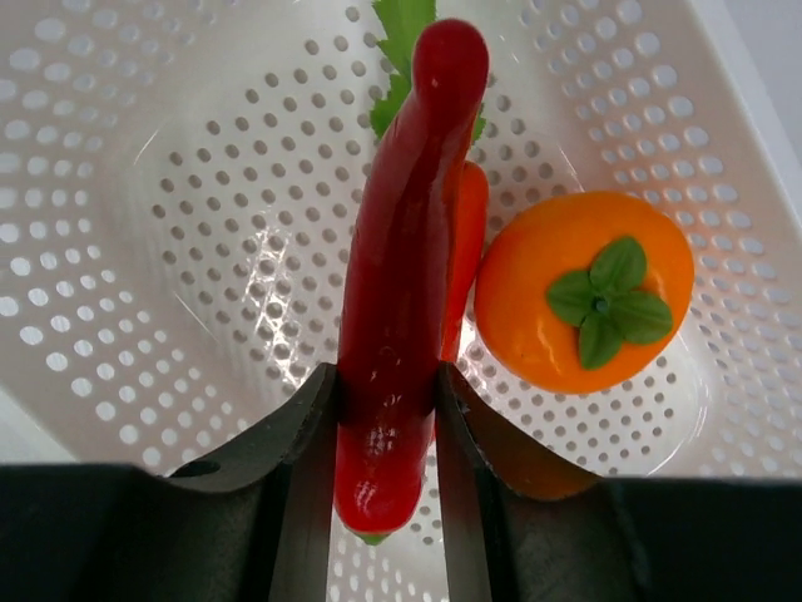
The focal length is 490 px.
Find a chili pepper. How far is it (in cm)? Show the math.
Location: (401, 251)
Edges: (347, 266), (447, 282)
Size in the image = √((447 - 347)² + (282 - 266)²) = 101 px
Real size ≈ 2.6 cm
Depth = focal length × real size / size in the image = 490 × 2.6 / 101 = 12.6 cm
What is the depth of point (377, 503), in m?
0.141
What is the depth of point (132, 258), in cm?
21.6
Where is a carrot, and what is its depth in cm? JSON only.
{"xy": [468, 238], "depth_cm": 19.1}
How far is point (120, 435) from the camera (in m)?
0.173
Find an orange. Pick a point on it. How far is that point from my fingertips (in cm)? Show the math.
Where the fingertips would meet: at (388, 372), depth ≈ 14.9 cm
Orange: at (583, 295), depth ≈ 18.0 cm
Ahead = object depth - fingertip depth = 18.0 - 14.9 = 3.1 cm
Right of the fingertips ≈ 7.1 cm
Down from the fingertips ≈ -2.4 cm
Total distance = √(ahead² + right² + down²) = √(3.1² + 7.1² + (-2.4)²) = 8.1 cm
